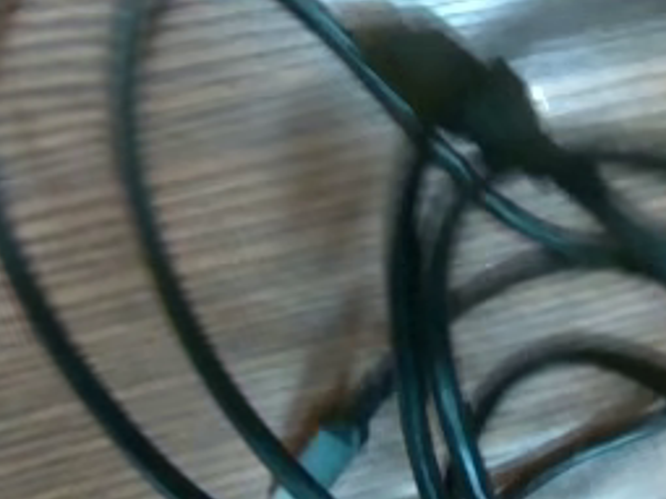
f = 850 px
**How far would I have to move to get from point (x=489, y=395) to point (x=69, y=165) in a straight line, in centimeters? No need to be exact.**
10

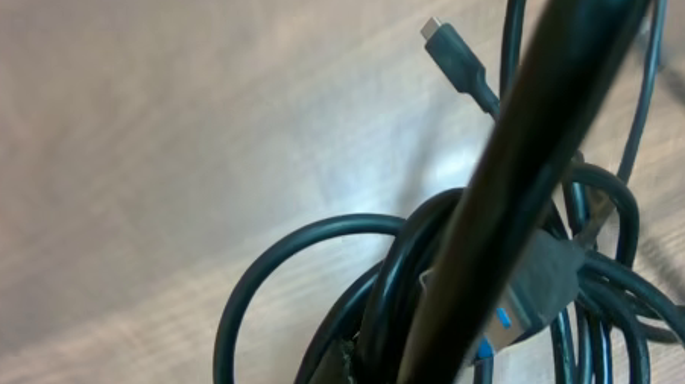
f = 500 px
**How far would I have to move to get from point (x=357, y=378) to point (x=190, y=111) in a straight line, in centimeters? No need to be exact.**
24

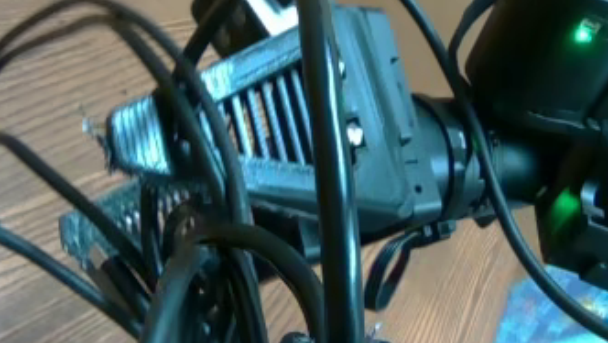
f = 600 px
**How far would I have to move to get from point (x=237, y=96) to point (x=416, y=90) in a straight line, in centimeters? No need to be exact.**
82

